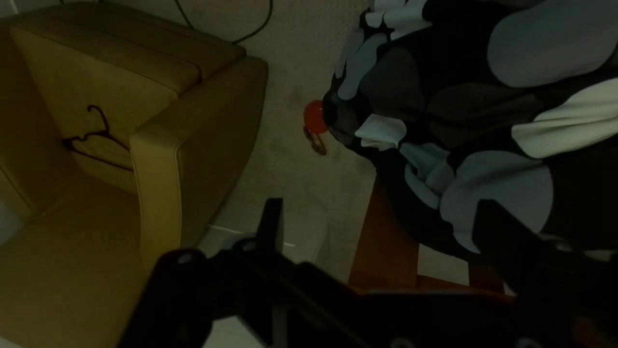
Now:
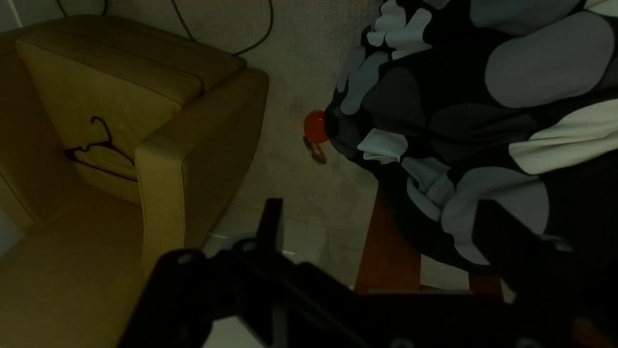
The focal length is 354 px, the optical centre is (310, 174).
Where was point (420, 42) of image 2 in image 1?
[420, 20]
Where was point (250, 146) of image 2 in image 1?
[250, 136]
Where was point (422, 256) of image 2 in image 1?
[420, 245]
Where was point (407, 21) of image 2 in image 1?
[406, 1]
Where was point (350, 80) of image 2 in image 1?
[348, 64]
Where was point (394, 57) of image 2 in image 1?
[392, 37]
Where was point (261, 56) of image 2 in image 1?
[261, 44]
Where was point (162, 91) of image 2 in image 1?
[158, 79]
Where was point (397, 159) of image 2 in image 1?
[395, 145]
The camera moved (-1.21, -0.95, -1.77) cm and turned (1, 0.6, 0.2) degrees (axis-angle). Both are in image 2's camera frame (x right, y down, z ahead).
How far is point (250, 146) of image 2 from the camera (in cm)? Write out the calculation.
Same point in image 1: (250, 136)
Lens distortion: small
Corrected for the turn = (250, 136) rotated by (-1, -0.6, -0.2) degrees = (246, 142)
Disparity in x = 246 - 250 = -4 px, too small to triangulate
Estimated depth ≈ 129.1 cm
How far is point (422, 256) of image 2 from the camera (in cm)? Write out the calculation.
Same point in image 1: (420, 245)
Lens distortion: small
Corrected for the turn = (420, 245) rotated by (-1, -0.6, -0.2) degrees = (417, 251)
Disparity in x = 417 - 422 = -5 px, too small to triangulate
Estimated depth ≈ 45.4 cm
